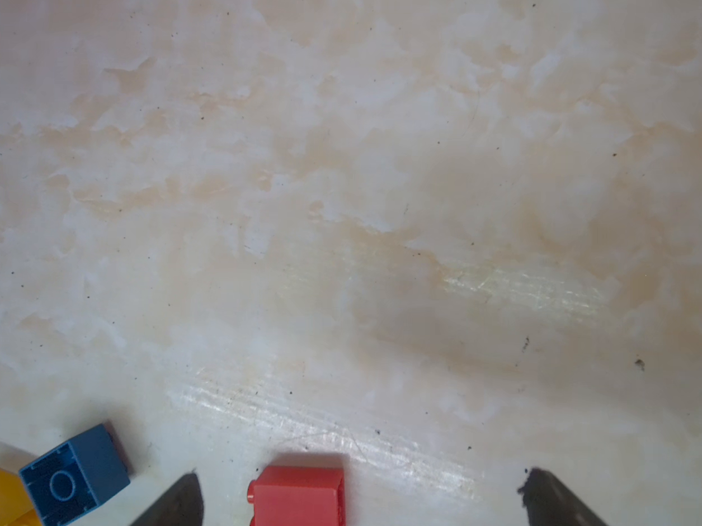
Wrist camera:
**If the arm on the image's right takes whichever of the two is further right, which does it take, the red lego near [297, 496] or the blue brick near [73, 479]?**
The red lego

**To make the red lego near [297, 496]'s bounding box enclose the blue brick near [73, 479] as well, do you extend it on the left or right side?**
Left

